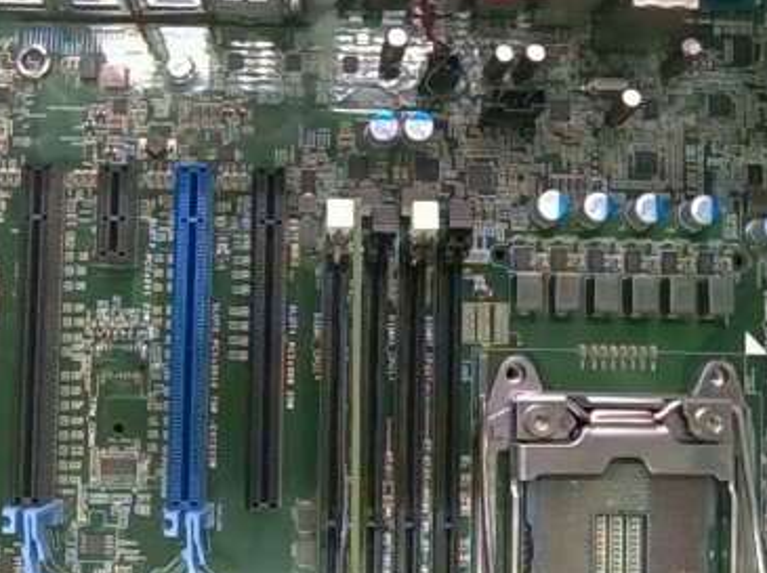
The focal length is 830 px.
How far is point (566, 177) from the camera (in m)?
0.23
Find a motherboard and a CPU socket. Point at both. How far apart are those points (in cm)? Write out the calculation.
Motherboard: pixel (204, 338), depth: about 22.3 cm
CPU socket: pixel (620, 569), depth: about 22.2 cm
Gap across the image: about 12.8 cm
Depth gap = 22.3 - 22.2 = 0.1 cm
Total distance = sqrt(gap across the image^2 + depth gap^2) = sqrt(12.8^2 + 0.1^2) = 12.8 cm
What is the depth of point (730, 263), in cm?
22.8
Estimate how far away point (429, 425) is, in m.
0.22
